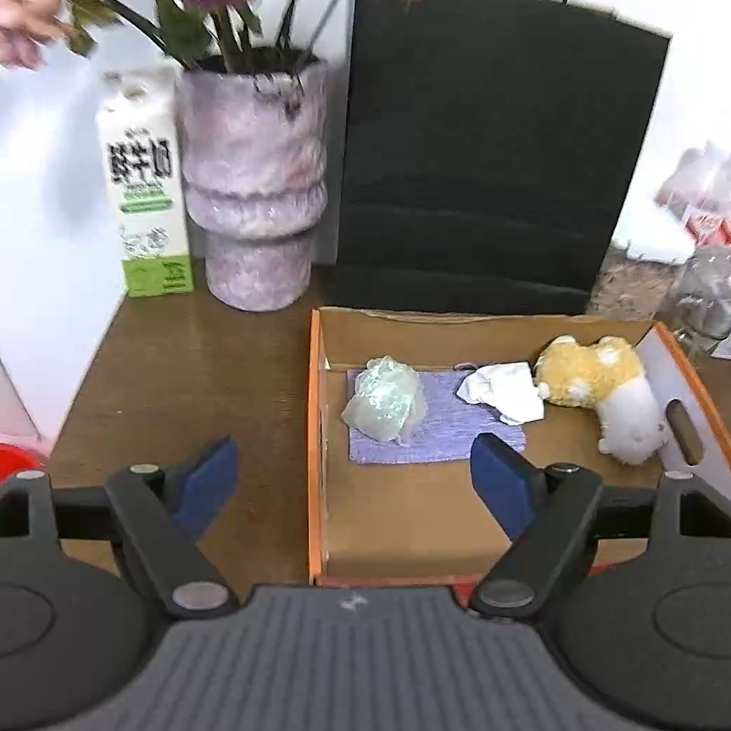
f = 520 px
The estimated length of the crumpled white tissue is 7 centimeters.
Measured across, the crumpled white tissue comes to 5 centimeters.
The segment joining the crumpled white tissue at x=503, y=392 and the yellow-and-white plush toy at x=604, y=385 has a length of 9 centimeters.
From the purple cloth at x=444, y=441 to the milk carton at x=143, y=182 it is 34 centimeters.
